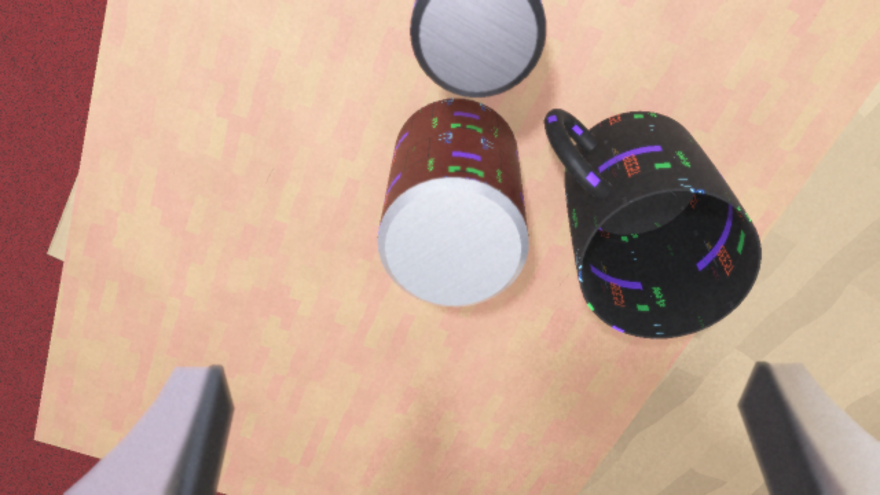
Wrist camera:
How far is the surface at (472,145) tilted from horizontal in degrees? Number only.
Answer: 90
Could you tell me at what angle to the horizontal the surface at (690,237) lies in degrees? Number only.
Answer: 87
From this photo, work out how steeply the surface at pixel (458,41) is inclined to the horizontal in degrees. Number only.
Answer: 0
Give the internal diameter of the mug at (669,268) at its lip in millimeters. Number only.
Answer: 86
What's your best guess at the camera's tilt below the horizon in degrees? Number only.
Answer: 58
